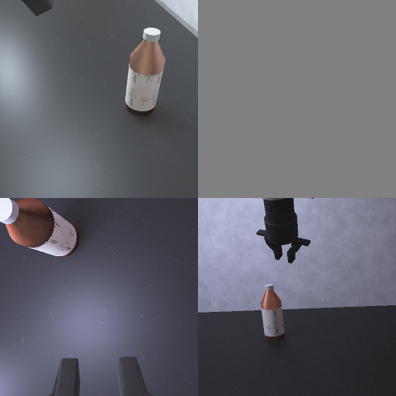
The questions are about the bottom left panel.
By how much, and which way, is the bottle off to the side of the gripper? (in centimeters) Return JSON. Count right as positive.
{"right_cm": -8.1}
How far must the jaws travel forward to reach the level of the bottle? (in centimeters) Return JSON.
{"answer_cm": 21.6}
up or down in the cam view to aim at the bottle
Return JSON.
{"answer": "up"}
